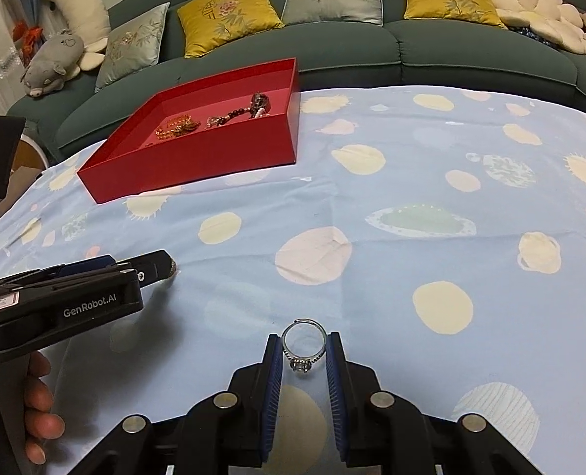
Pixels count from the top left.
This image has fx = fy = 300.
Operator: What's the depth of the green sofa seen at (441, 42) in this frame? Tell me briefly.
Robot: 70.7 cm or so.
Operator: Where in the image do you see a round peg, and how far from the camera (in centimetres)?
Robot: This image doesn't seem to have a round peg in it.
